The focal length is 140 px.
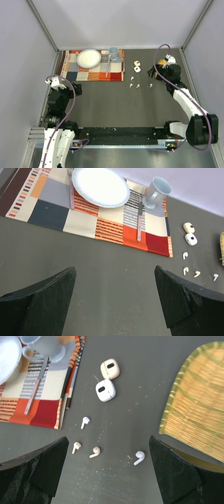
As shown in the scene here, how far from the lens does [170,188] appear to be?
517 millimetres

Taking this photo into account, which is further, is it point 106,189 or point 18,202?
point 106,189

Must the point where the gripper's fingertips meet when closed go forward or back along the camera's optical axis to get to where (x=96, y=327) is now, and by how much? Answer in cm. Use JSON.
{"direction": "forward", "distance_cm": 17.5}

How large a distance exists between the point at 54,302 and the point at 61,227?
33.1cm

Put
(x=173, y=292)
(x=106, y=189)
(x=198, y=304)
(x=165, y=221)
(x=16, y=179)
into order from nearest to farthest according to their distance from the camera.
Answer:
1. (x=198, y=304)
2. (x=173, y=292)
3. (x=16, y=179)
4. (x=106, y=189)
5. (x=165, y=221)

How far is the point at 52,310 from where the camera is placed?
0.316 feet

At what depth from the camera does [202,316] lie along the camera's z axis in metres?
0.07

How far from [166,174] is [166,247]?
0.35 m

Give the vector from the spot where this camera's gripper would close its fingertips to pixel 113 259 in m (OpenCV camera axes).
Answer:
(-0.001, 0.003, 0.266)

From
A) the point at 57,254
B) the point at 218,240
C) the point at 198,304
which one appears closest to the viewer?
the point at 198,304

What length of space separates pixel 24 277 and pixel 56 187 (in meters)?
0.30

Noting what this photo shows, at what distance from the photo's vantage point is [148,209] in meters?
0.56

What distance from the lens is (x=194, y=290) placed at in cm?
8.5

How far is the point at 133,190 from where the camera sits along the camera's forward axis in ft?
1.89

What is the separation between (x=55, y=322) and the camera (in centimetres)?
10.1

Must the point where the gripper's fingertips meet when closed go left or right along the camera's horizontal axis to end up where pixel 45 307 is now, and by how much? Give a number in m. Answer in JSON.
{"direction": "left", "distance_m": 0.044}

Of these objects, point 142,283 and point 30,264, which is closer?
point 30,264

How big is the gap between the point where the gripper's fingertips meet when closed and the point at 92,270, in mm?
237

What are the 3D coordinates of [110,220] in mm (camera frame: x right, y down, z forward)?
(-13, -109, 467)

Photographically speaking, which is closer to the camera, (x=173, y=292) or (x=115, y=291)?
(x=173, y=292)

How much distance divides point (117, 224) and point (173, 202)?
0.36 m

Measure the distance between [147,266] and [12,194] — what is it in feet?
1.49

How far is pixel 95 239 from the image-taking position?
0.42 m

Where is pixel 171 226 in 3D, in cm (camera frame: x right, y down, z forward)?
(24.7, -11.0, 58.0)

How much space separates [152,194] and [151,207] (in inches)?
2.97

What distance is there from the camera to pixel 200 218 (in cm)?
69.5

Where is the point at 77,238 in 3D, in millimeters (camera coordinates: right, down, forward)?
(-105, -41, 400)
